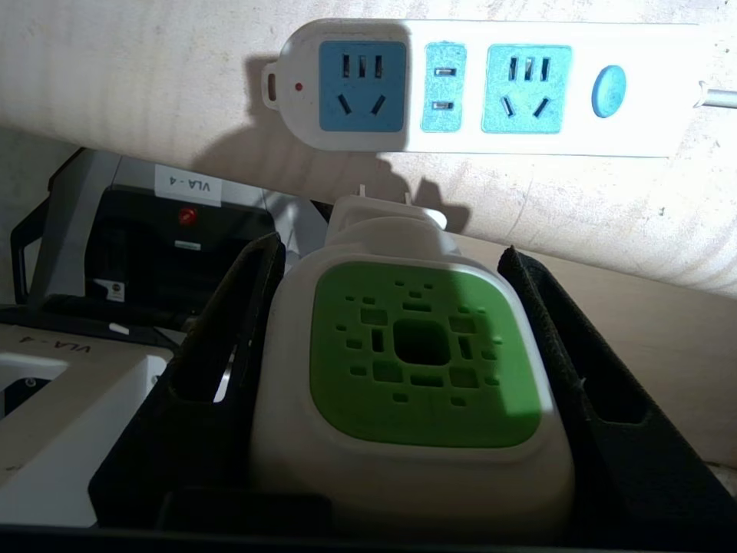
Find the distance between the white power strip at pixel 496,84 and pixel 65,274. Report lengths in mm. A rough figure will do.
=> 793
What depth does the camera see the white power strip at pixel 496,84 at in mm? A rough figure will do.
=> 194
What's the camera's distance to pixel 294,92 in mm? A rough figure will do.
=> 192
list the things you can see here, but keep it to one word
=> electronics
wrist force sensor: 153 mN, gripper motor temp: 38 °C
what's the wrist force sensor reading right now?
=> the wrist force sensor reads 153 mN.
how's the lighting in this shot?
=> uneven, with bright patches and dark shadows
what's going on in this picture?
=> a black two-fingered gripper is holding a white plug-in device with a green patterned face, right next to a power strip on a pale wooden surface.
